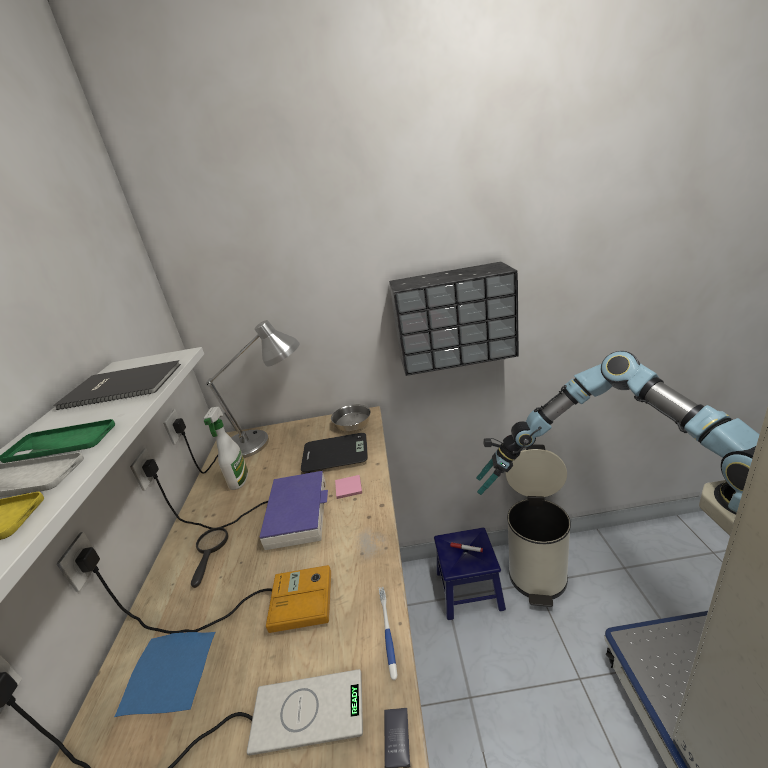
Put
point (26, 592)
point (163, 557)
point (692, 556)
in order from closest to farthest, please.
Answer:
point (26, 592), point (163, 557), point (692, 556)

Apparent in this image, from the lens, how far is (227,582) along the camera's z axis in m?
1.021

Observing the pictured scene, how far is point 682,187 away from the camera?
1.416m

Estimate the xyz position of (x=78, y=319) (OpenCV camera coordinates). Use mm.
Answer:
(-729, -154, 1007)

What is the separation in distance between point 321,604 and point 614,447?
1.531 meters

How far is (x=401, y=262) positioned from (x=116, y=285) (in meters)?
0.867

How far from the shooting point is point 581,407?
5.816 ft

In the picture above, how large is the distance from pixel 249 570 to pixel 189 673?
242 mm

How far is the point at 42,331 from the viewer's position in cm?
89.2

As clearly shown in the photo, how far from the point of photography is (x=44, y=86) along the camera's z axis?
1029 mm

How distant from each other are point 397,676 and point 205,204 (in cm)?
136.9

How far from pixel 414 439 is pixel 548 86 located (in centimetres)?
129.0

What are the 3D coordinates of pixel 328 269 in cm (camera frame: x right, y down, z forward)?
(-19.0, -39.3, 144.8)

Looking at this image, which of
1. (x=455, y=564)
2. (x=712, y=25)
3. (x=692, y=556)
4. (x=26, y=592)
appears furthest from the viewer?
(x=692, y=556)

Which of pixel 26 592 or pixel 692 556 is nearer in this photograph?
pixel 26 592

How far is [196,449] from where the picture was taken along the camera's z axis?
58.62 inches

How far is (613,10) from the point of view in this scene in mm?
1193

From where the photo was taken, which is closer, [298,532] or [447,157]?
[298,532]

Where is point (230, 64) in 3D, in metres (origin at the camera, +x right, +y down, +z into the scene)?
(-0.430, -0.895, 1.183)

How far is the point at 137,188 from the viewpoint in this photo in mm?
1299

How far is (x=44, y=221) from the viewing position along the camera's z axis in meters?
0.952

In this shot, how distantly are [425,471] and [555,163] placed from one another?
1.259 metres

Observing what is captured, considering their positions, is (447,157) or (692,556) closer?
(447,157)
